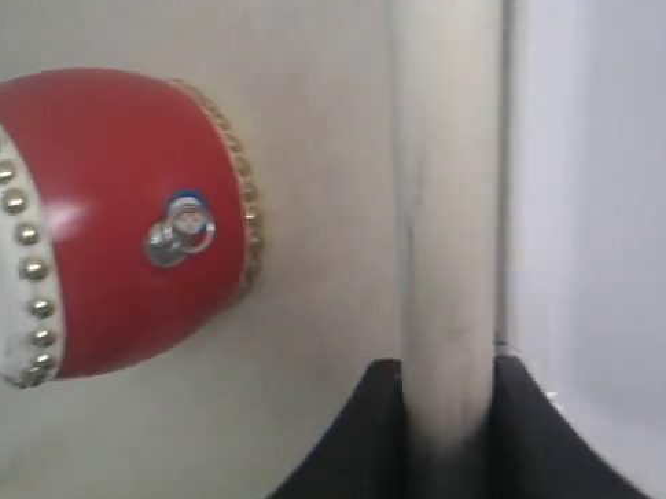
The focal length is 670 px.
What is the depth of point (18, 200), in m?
0.242
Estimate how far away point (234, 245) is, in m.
0.303
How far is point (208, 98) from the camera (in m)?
0.321
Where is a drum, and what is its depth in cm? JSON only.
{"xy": [129, 238], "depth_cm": 26.1}
